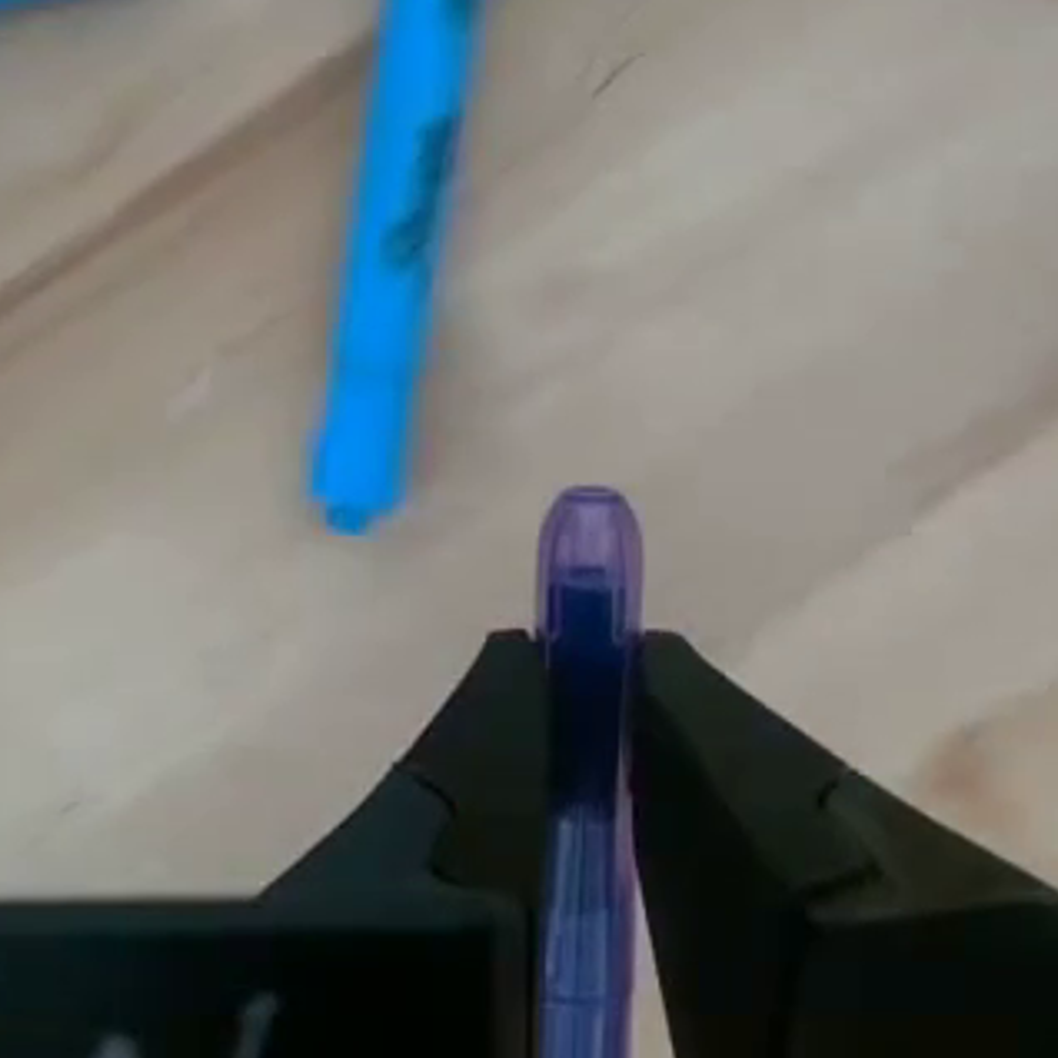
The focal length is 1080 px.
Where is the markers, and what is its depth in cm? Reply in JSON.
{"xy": [407, 197], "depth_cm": 18.7}
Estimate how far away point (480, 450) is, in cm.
21.4
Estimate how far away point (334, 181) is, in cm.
20.3
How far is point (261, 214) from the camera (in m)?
0.202
